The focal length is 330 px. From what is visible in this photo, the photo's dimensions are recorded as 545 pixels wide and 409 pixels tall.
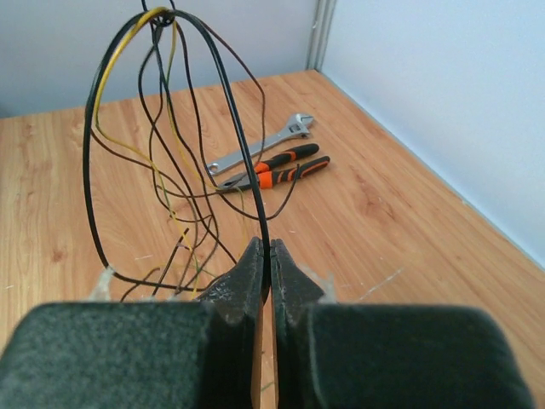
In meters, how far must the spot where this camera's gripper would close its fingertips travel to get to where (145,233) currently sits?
0.338

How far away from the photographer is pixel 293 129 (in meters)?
0.617

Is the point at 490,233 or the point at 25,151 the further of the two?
the point at 25,151

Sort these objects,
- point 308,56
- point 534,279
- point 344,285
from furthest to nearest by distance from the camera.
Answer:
1. point 308,56
2. point 534,279
3. point 344,285

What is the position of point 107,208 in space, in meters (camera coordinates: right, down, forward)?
(-0.231, 0.009, 0.469)

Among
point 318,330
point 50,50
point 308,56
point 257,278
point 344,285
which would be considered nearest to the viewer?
point 318,330

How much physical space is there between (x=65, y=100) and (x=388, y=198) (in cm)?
63.9

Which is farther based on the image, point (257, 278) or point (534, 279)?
point (534, 279)

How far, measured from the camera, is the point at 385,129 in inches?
27.34

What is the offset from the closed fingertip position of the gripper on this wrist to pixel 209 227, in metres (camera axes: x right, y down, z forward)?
(-0.079, 0.015, 0.313)

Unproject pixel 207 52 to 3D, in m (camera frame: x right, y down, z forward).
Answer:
(-0.137, -0.326, 0.718)

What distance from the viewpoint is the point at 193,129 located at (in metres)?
0.610

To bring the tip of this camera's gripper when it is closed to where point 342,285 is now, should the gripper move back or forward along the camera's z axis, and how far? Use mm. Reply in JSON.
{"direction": "forward", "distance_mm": 268}

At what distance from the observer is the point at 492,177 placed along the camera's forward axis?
519 millimetres

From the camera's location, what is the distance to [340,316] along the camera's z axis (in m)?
0.034

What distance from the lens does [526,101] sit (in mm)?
449

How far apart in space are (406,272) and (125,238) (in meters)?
0.376

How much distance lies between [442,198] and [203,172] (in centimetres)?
39.3

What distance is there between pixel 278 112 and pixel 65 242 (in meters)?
0.444

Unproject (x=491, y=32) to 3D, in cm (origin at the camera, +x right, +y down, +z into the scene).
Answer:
(31.5, -24.1, 46.6)

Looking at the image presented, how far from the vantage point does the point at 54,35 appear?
57.1 centimetres

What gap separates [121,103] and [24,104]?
0.178 metres

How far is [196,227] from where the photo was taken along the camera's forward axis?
1.511 ft

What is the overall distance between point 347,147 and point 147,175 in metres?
0.352

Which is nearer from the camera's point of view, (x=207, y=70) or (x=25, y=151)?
(x=25, y=151)

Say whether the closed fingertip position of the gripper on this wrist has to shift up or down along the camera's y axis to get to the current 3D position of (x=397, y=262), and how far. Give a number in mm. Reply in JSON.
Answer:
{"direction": "down", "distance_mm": 62}

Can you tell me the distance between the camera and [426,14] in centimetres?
54.8
